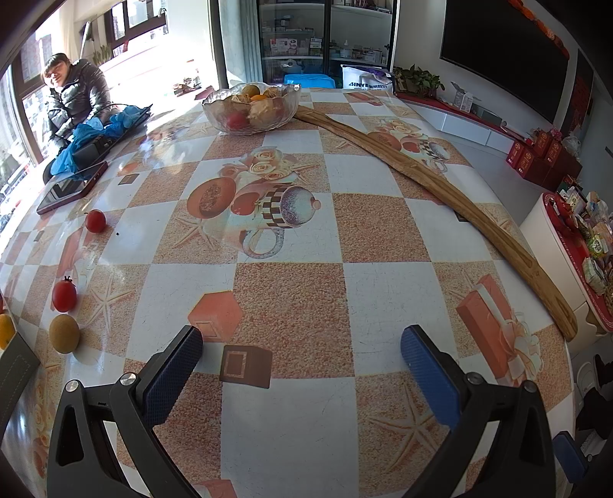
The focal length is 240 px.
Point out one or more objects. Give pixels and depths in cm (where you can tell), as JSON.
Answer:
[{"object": "long wooden board", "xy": [441, 183], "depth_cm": 17.6}, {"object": "red tomato", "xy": [95, 221]}, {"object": "glass fruit bowl", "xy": [251, 109]}, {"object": "tablet", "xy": [71, 187]}, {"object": "blue cloth", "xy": [96, 134]}, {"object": "orange fruit", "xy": [5, 330]}]

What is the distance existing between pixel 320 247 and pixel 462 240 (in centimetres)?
11.3

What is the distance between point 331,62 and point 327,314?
5.801ft

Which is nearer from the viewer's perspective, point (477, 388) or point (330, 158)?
point (477, 388)

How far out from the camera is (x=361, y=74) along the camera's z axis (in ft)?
3.56

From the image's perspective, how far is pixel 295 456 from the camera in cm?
7.9

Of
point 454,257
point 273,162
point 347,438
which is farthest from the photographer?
point 273,162

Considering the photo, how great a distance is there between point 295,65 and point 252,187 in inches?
66.22

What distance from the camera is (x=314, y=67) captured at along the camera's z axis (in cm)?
124.6

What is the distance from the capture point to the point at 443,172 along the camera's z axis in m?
0.20

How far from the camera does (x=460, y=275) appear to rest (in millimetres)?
134

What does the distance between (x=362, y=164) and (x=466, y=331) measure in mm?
169

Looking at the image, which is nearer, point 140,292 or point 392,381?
point 392,381

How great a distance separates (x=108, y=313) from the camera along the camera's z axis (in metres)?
0.12

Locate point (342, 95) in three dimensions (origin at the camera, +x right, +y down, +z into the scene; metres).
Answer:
(0.077, -0.308, 0.357)

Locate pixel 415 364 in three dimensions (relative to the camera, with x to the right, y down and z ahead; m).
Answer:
(0.052, 0.047, 0.091)

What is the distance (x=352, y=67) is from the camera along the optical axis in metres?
1.11

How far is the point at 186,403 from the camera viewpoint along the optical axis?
9.1 centimetres
